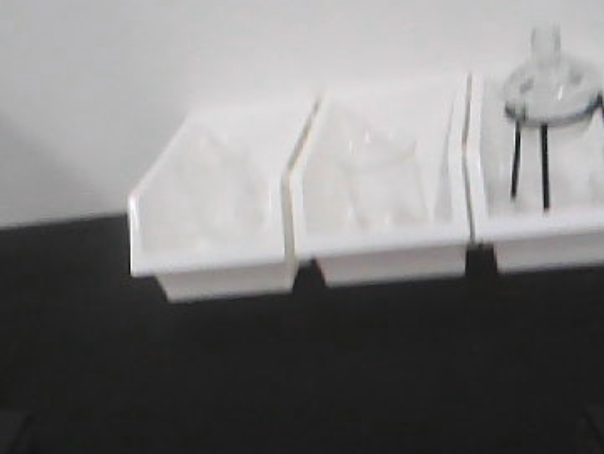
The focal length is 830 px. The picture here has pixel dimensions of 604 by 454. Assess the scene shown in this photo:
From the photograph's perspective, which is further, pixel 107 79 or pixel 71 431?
pixel 107 79

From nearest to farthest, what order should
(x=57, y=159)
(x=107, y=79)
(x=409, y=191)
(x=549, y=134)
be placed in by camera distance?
(x=549, y=134)
(x=409, y=191)
(x=107, y=79)
(x=57, y=159)

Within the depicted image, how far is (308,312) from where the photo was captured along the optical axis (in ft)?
2.435

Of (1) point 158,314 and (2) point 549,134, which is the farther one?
(1) point 158,314

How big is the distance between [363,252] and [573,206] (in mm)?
188

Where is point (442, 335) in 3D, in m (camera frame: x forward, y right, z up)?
(0.667, 0.114, -0.088)

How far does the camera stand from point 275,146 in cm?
90.6

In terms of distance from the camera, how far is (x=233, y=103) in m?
0.919

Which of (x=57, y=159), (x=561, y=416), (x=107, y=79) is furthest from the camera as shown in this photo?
(x=57, y=159)

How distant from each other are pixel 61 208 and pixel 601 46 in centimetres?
65.4

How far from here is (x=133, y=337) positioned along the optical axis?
77.5cm

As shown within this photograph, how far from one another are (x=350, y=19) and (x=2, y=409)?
0.496 metres

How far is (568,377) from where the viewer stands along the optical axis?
0.593 metres

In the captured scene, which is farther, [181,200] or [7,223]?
[7,223]

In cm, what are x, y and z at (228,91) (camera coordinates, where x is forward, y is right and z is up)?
(91.1, -8.1, 14.9)

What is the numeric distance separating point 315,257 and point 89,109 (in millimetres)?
375

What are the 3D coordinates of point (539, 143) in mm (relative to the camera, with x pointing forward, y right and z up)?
(688, 197, 69)

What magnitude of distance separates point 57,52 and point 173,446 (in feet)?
1.616

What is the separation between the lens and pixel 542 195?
69.2cm

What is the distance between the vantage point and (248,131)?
2.997 feet

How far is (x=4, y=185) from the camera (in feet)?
3.400

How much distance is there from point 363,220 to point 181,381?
0.226 meters

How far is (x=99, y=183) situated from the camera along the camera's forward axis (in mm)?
1010
